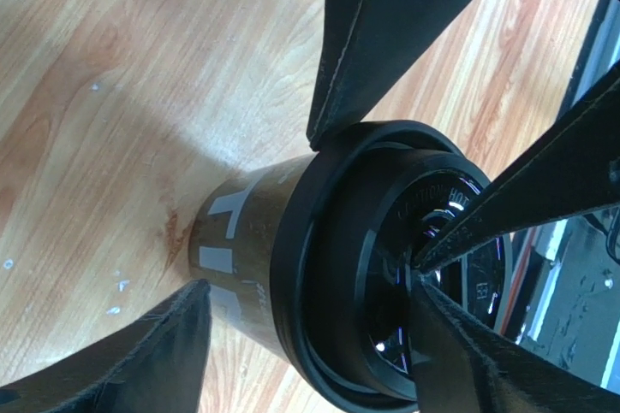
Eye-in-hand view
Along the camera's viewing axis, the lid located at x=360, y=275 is 5 inches out.
